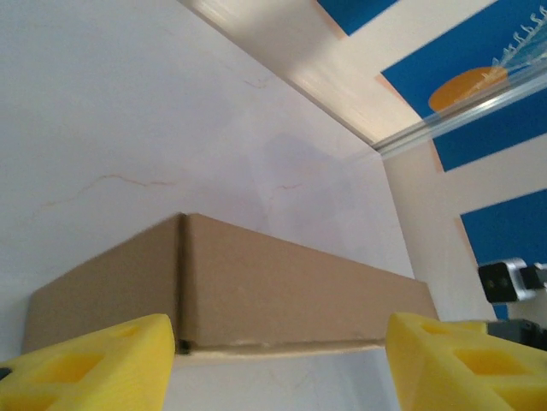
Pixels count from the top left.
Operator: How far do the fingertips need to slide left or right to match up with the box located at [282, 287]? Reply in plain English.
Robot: 0.2 cm to the right to line up with the box.
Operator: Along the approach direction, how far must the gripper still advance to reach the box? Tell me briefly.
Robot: 5.2 cm.
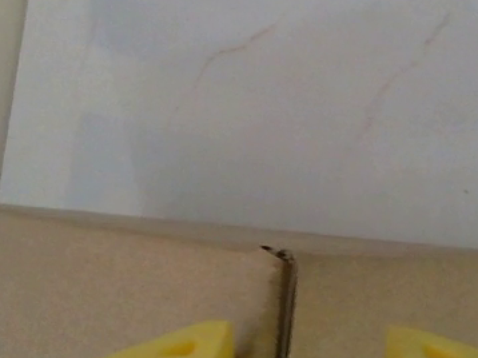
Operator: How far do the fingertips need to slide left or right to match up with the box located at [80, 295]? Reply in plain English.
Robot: 6.0 cm to the left to line up with the box located at [80, 295].
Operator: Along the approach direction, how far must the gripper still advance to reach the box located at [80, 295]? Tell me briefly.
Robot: 3.6 cm.
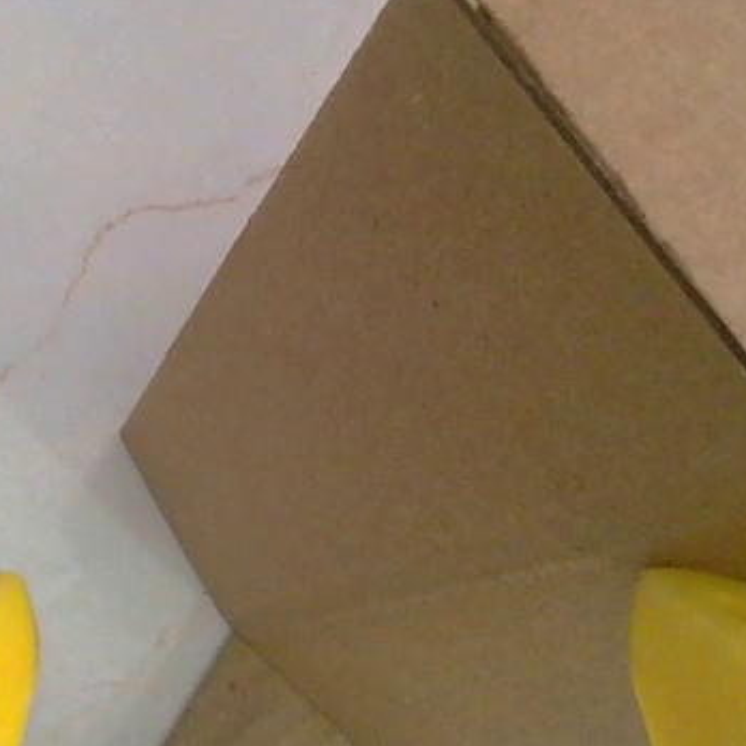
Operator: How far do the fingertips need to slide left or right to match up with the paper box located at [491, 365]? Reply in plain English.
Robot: 1.8 cm to the right to line up with the paper box located at [491, 365].
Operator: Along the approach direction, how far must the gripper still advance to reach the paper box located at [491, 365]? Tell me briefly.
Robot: 1.4 cm.
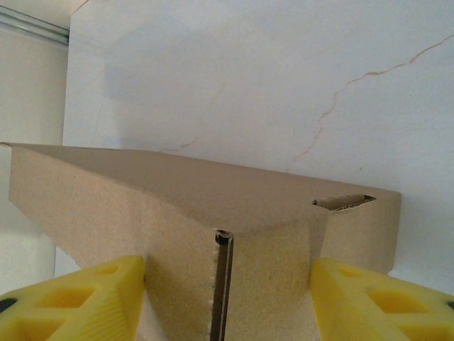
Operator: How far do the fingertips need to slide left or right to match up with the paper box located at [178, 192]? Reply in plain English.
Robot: 2.0 cm to the left to line up with the paper box located at [178, 192].
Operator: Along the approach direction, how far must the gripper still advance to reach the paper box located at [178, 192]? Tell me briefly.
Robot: 2.3 cm.
